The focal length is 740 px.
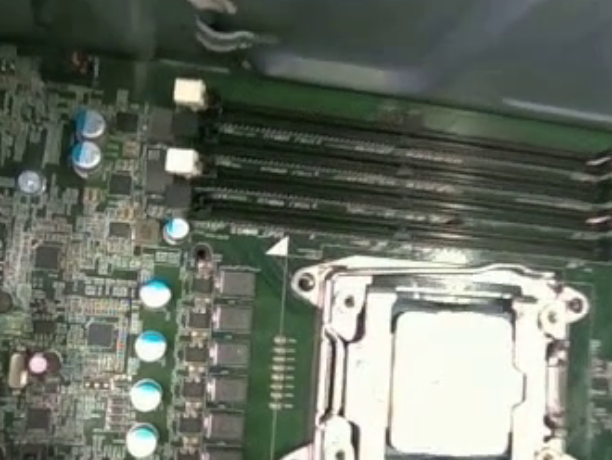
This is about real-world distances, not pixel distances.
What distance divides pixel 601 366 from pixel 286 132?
13.4 cm

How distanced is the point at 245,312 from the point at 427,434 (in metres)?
0.068

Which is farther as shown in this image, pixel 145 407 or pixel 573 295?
pixel 573 295

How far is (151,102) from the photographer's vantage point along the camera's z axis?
229mm

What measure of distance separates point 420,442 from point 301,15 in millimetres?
131

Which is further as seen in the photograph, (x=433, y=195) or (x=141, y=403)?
(x=433, y=195)

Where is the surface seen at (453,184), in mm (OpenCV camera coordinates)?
(49, -15, 243)

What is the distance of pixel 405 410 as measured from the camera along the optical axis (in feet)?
0.733

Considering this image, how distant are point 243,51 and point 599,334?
0.502ft

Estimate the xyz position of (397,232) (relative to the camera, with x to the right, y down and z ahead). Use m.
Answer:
(0.030, 0.001, 0.237)

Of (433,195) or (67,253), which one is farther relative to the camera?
(433,195)

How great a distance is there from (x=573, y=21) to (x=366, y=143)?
78mm

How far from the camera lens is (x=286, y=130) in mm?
234

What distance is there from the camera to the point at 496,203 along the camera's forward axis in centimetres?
24.4

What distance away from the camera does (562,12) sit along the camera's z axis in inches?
7.05

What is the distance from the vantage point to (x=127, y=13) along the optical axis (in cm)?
20.1

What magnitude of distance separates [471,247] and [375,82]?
0.207 ft

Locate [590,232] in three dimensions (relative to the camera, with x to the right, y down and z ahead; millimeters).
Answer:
(100, 1, 250)

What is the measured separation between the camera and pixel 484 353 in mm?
231

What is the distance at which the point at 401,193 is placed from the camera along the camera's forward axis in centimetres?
23.8

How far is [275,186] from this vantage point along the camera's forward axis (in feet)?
0.755
